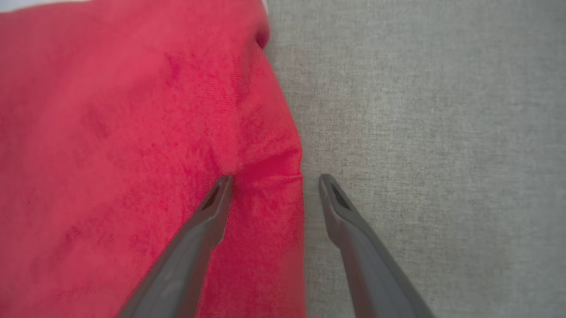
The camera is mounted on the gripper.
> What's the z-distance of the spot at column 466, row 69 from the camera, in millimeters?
102
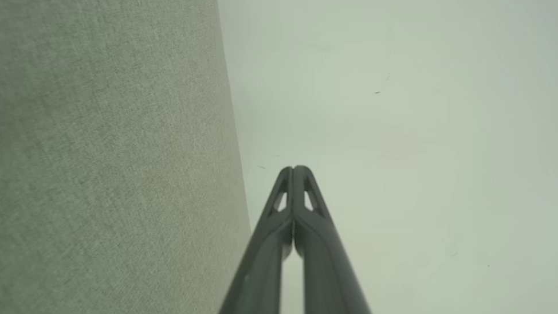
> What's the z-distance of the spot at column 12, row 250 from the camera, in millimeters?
129
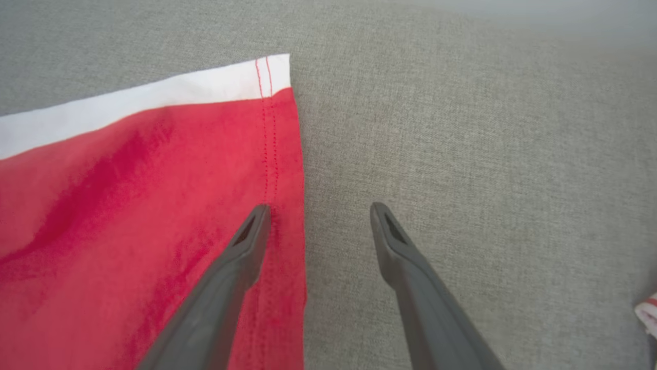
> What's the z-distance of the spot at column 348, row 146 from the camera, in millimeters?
131
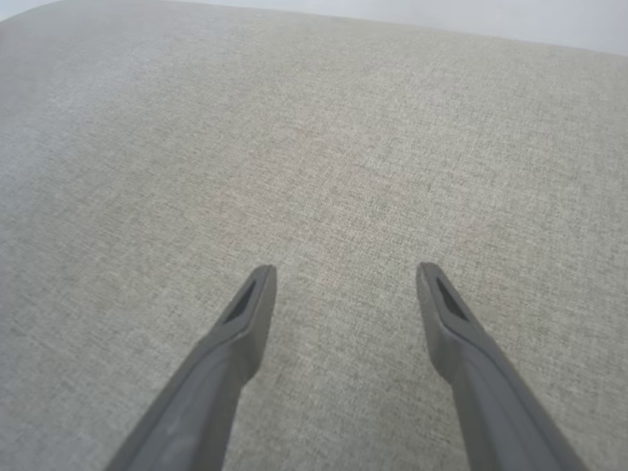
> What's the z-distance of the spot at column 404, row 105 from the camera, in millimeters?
186
